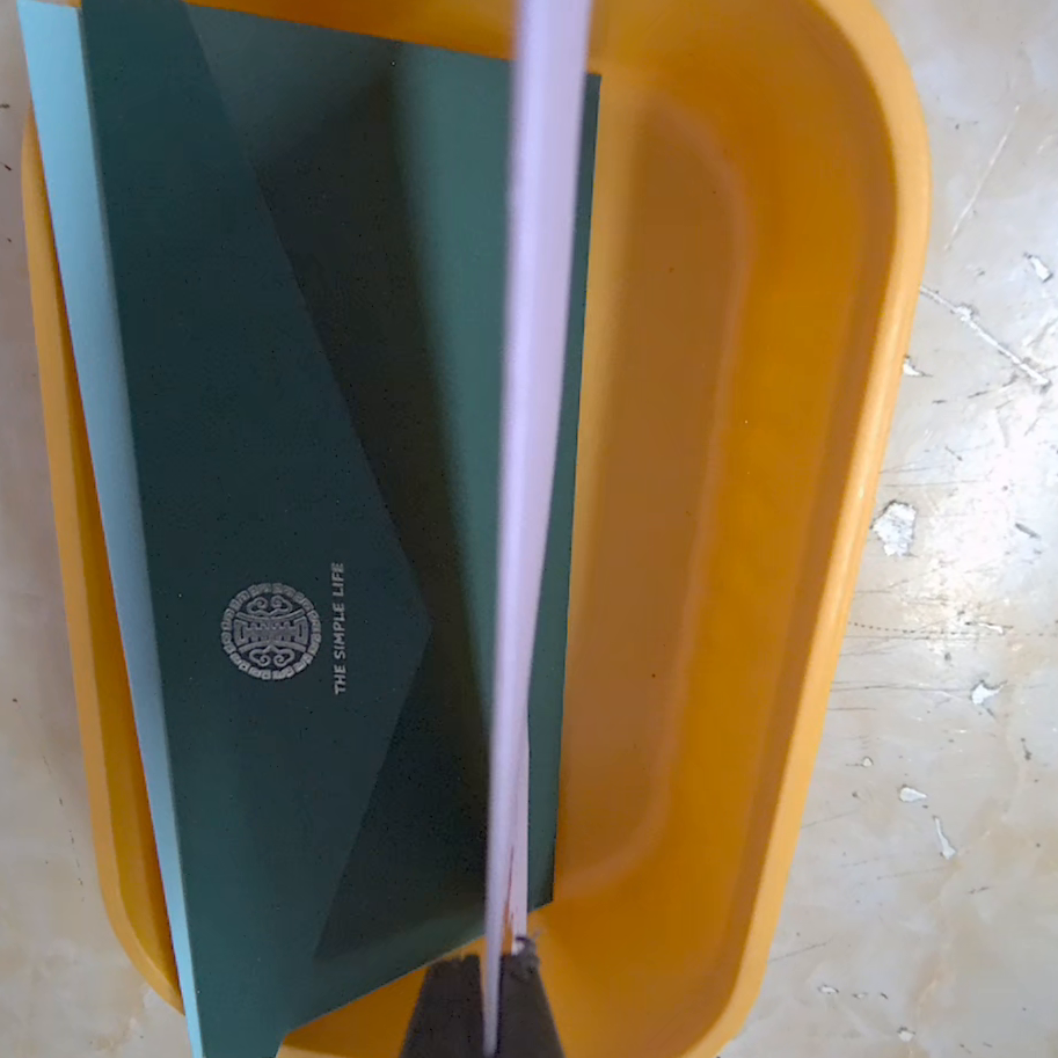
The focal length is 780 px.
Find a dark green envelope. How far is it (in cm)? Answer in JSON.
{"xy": [303, 153], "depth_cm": 14.2}
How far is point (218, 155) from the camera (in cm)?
13.7
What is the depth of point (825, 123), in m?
0.144
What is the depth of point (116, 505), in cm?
15.5
